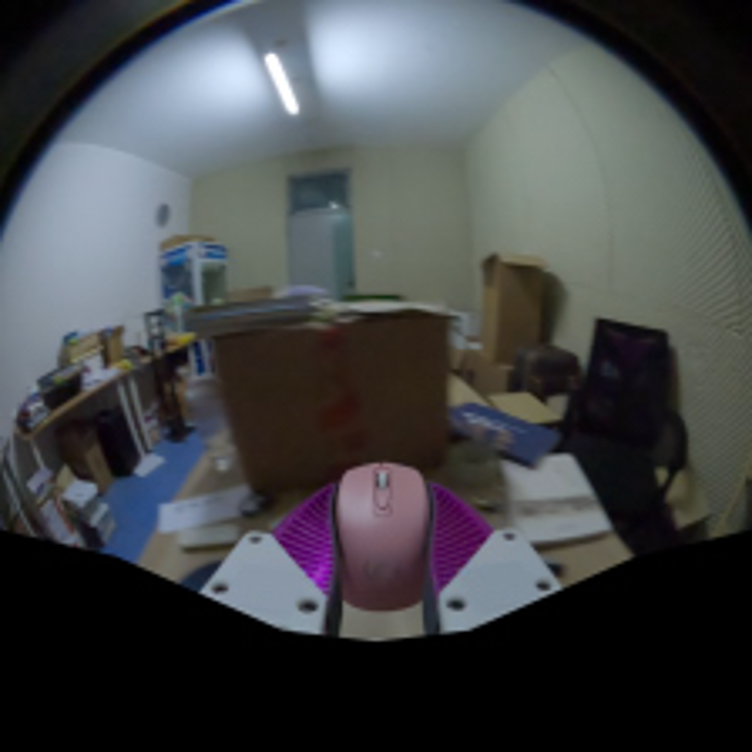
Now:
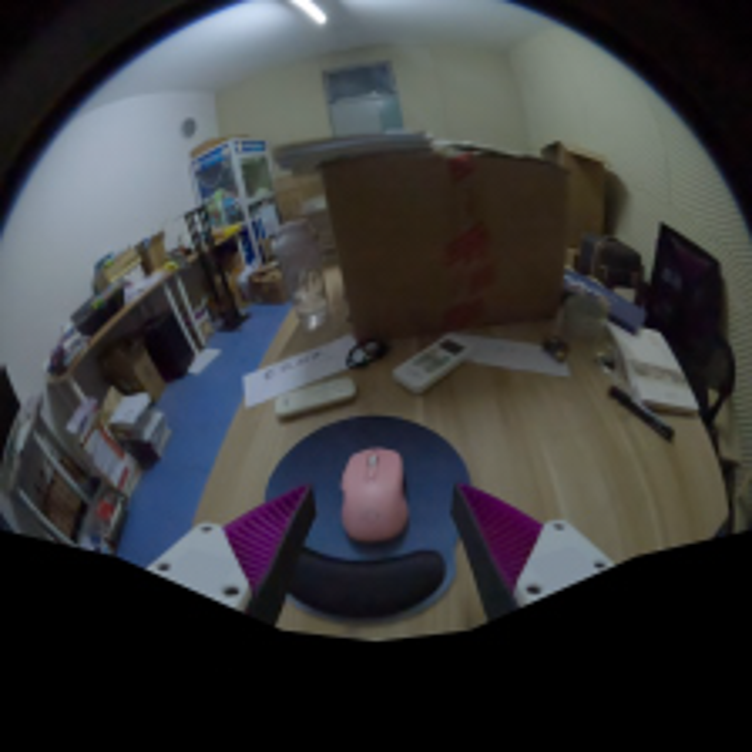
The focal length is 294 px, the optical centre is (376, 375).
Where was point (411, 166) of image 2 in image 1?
[284, 341]
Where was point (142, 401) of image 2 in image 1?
[91, 489]
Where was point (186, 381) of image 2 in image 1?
[131, 480]
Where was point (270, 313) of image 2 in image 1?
hidden
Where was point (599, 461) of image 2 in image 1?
hidden
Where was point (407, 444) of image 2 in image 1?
hidden
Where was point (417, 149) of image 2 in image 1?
[297, 322]
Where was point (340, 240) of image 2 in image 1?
[228, 407]
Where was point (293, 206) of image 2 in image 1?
hidden
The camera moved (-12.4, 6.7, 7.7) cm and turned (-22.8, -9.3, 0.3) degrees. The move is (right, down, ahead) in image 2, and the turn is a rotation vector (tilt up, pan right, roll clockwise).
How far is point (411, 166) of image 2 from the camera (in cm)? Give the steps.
Match in image 1: (284, 341)
Lens distortion: too large to triangulate
Depth by eye: about 33.2 cm
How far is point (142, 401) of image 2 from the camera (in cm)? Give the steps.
Match in image 1: (91, 489)
Lens distortion: too large to triangulate
Depth by eye: about 118.8 cm
